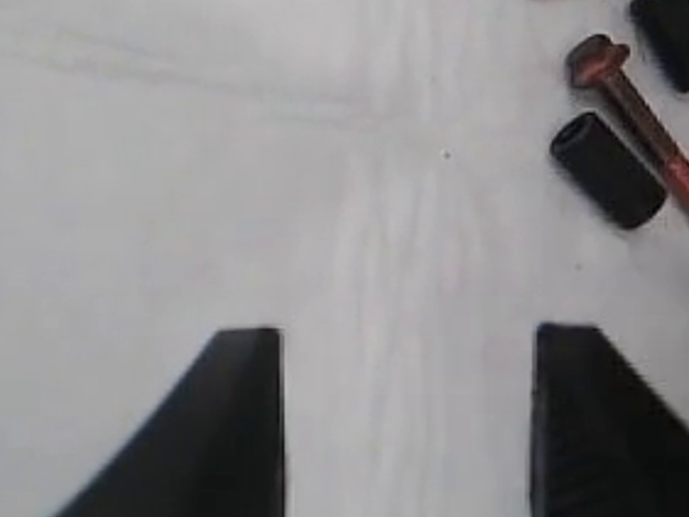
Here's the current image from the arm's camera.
The estimated depth of the spot at x=114, y=415 from the camera is 29.8 centimeters.
The camera is separated from the spot at x=548, y=1 by 36.8 centimeters.
The spot at x=435, y=268 lies at roughly 33.9 centimeters from the camera.
Taking depth into account, the spot at x=511, y=491 and the spot at x=356, y=270 are 7.4 centimeters apart.
The distance from the camera to the spot at x=511, y=491 comes out to 34.0 centimeters.
From where the picture was taken, the spot at x=324, y=287 is about 32.5 centimeters away.
